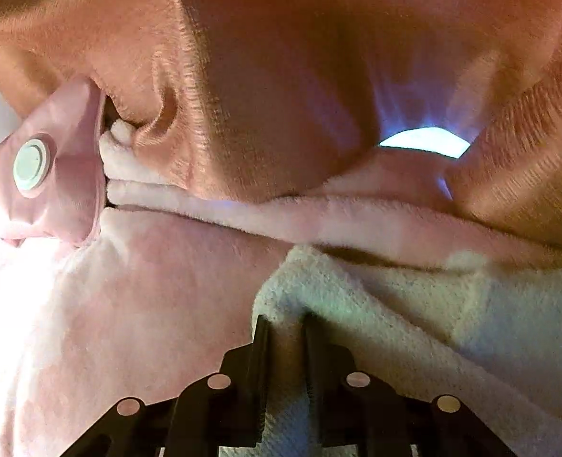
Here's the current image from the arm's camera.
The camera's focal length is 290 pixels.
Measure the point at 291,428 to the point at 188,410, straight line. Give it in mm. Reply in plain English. Around 35 mm, point to point.
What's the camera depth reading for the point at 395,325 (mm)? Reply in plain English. Roughly 86 mm.
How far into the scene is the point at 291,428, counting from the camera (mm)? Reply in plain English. Estimated at 74 mm.
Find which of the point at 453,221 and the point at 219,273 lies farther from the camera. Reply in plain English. I think the point at 219,273.
